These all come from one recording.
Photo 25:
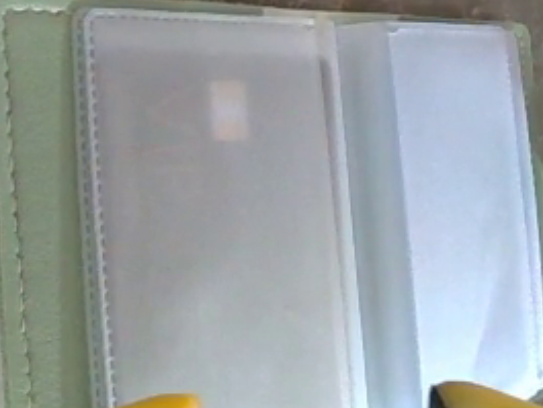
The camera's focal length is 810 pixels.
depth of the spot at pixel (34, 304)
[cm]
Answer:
12.2 centimetres
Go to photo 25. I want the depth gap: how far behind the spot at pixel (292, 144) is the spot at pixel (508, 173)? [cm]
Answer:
5.1 centimetres
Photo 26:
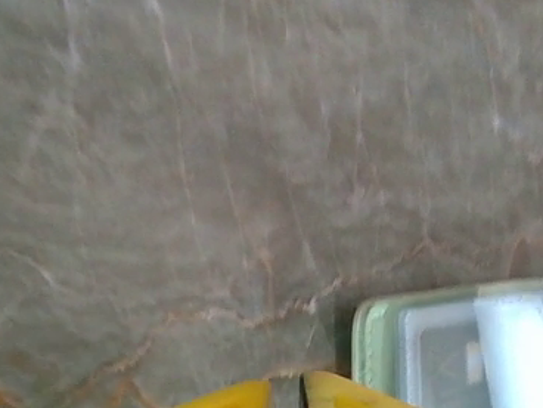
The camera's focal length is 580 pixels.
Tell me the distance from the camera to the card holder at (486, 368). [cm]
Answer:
16.3 centimetres
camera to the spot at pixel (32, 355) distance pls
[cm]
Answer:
9.8 centimetres
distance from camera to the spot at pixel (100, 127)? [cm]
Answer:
10.9 centimetres
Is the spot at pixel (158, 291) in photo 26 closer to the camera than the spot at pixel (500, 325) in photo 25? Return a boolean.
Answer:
true
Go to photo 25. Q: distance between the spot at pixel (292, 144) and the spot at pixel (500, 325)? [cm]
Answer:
8.1 centimetres
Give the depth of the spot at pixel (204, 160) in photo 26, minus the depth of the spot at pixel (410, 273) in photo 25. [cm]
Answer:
-5.3 centimetres
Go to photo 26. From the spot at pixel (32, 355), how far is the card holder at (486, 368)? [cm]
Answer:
12.1 centimetres
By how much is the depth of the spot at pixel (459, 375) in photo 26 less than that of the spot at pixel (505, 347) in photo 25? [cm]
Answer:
4.5 centimetres
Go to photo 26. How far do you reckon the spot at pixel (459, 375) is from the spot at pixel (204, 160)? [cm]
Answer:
9.1 centimetres
